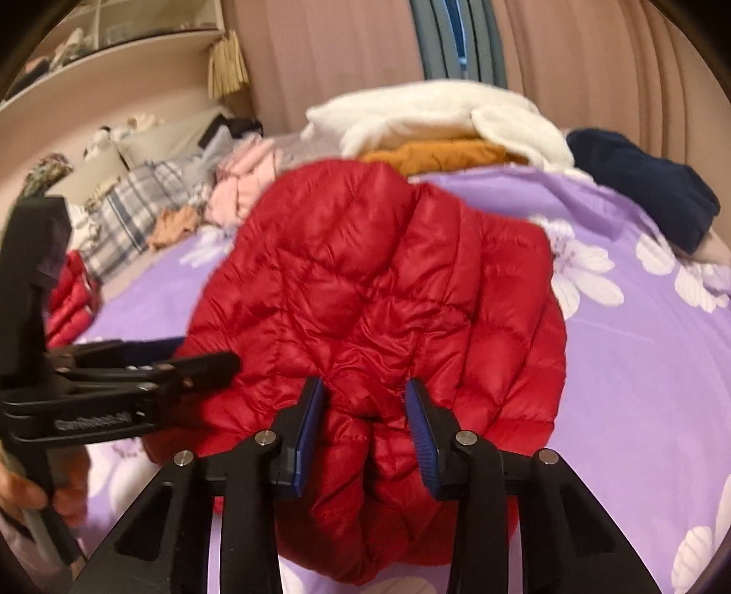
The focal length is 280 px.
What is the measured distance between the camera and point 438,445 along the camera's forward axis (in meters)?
0.074

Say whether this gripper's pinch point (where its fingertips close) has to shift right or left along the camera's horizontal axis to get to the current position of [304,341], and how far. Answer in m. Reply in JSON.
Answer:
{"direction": "left", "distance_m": 0.028}

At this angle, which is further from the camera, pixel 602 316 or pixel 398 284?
pixel 602 316

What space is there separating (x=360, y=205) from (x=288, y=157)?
73.8 cm

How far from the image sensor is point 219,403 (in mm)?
123

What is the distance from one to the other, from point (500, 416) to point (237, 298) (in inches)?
5.63

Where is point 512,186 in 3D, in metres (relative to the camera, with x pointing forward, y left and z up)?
(0.373, -0.237, 0.204)

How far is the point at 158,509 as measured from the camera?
0.045 metres

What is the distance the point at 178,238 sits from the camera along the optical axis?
65.7cm

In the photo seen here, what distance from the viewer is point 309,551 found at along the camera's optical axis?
78 millimetres

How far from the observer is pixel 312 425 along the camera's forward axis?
90 millimetres

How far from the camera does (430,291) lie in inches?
4.92

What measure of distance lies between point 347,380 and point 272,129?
1.727 metres

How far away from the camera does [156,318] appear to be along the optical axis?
1.159 feet

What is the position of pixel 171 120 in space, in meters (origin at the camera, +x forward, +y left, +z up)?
(0.970, 1.018, 1.028)

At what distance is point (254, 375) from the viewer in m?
0.126

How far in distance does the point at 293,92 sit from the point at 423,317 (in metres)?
1.598

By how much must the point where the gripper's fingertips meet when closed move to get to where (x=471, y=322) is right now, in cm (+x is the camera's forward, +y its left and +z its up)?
(0.2, -5.1, 3.2)

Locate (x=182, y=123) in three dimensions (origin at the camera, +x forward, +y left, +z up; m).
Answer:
(0.968, 0.923, 0.972)

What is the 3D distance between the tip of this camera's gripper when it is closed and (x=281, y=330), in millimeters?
49

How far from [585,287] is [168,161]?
1.376 m

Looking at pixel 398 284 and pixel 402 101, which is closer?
pixel 398 284

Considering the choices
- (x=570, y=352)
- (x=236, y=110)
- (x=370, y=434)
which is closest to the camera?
(x=370, y=434)

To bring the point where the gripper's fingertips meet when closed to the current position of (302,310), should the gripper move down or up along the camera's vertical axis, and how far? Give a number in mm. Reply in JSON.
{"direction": "up", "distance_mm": 38}

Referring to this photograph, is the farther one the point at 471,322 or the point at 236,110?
the point at 236,110

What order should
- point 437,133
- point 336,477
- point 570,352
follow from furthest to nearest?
point 437,133
point 570,352
point 336,477

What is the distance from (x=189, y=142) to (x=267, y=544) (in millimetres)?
1519
